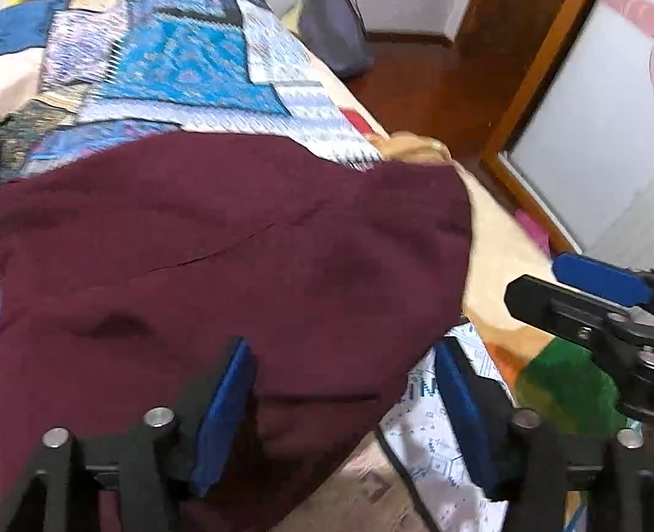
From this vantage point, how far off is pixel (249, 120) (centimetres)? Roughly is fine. 41 cm
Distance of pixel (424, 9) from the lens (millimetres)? 1617 mm
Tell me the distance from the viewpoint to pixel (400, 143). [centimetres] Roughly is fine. 45 cm
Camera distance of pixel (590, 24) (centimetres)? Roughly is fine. 68 cm
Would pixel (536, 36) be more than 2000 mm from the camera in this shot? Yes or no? no
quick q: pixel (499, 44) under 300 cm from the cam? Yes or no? yes
